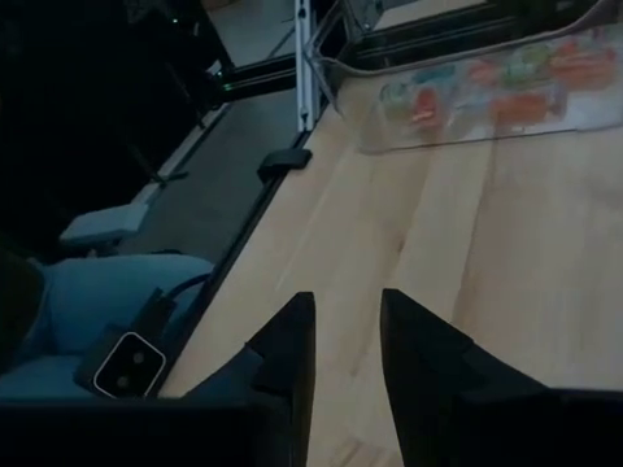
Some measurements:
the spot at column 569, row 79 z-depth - 363 millimeters
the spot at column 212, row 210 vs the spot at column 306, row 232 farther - the spot at column 212, row 210
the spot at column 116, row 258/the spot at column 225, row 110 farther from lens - the spot at column 225, row 110
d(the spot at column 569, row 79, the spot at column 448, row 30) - 163 millimeters
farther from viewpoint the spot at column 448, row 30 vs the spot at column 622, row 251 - the spot at column 448, row 30
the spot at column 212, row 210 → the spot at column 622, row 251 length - 1956 millimeters
